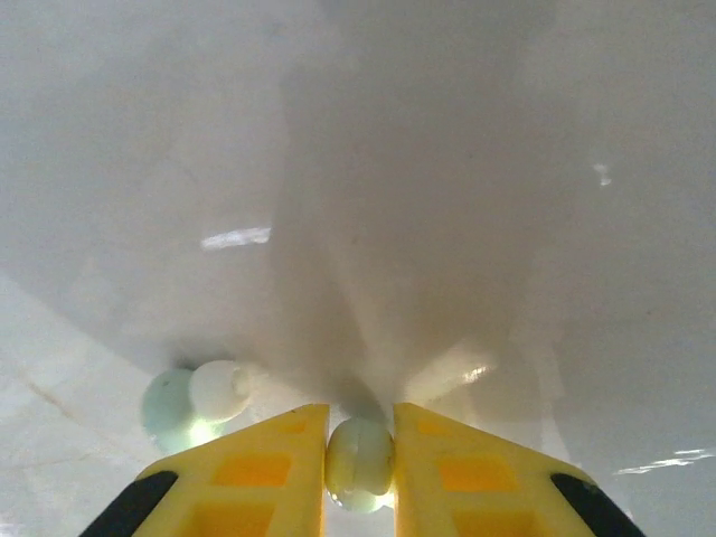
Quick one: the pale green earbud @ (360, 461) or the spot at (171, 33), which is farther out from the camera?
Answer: pale green earbud @ (360, 461)
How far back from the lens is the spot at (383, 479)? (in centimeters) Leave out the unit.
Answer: 8.2
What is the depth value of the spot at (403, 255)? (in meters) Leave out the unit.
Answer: 0.070
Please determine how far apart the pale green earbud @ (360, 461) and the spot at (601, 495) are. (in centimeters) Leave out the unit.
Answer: 4.0
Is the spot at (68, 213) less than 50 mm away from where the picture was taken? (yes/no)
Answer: No
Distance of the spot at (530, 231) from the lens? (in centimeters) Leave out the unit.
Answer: 6.5
